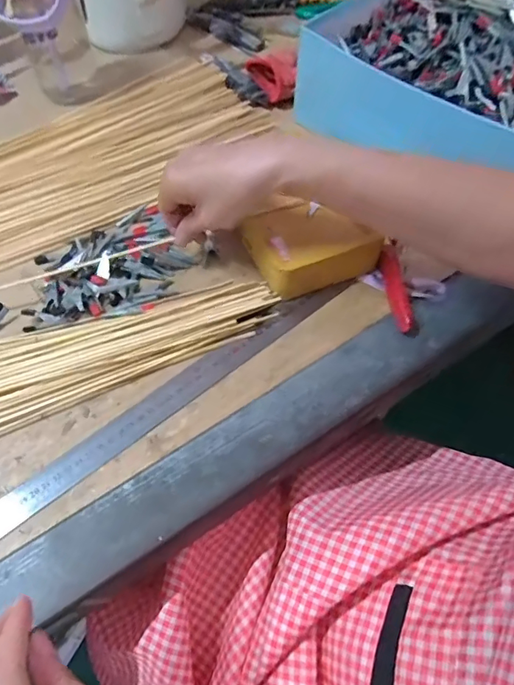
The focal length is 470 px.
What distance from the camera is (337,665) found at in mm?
331

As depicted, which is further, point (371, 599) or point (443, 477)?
point (443, 477)

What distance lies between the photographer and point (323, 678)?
0.339 meters

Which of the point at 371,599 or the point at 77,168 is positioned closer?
the point at 371,599

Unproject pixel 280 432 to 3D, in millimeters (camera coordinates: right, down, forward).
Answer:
(17, 73, 370)

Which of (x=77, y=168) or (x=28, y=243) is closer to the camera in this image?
(x=28, y=243)

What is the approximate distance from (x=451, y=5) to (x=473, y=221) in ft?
1.225

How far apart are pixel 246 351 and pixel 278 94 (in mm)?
384

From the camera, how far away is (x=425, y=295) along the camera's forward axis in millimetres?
453

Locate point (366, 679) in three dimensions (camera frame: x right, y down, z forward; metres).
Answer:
(0.075, 0.233, 0.309)

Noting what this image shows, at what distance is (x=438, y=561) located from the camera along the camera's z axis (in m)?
0.348

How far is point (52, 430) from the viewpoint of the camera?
0.367 metres

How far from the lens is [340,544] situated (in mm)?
347

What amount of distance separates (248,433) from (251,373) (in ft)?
0.202

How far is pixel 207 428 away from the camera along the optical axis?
369mm

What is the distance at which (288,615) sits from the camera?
1.098 feet

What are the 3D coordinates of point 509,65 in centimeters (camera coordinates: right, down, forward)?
(24.3, -26.6, 53.9)

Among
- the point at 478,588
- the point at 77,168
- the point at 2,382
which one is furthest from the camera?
the point at 77,168

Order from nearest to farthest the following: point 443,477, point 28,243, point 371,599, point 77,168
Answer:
1. point 371,599
2. point 443,477
3. point 28,243
4. point 77,168

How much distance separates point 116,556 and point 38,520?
0.222ft

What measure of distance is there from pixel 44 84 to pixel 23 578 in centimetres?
61.5

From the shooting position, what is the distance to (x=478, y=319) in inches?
17.52

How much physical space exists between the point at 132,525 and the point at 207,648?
157 millimetres
